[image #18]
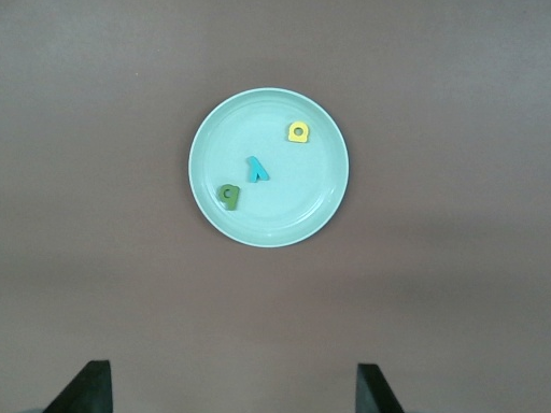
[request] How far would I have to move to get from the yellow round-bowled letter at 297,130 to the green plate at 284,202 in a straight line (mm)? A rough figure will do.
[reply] 94
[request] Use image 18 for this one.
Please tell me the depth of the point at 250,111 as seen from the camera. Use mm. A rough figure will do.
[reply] 521
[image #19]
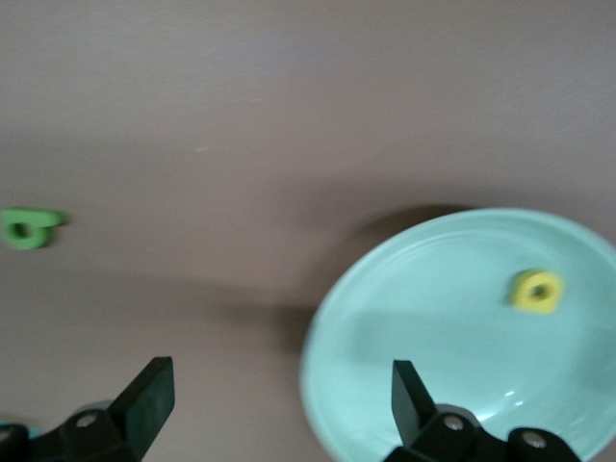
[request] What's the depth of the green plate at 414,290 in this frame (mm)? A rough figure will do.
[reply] 225
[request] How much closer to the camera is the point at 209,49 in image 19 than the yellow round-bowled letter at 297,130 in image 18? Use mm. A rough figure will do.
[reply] 334
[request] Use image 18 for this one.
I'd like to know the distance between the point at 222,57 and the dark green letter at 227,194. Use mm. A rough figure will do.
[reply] 169
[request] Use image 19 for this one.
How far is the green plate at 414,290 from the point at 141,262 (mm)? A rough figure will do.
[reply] 167
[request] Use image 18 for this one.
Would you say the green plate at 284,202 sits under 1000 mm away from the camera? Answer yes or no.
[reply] Yes
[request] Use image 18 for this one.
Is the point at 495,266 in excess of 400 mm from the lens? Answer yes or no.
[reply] Yes
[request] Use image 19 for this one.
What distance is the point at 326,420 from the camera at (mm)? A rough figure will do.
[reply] 233
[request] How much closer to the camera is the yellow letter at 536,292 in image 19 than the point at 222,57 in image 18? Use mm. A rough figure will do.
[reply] 291
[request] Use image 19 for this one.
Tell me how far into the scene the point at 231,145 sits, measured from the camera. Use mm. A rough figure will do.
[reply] 208
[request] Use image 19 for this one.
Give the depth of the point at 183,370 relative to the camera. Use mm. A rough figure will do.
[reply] 249
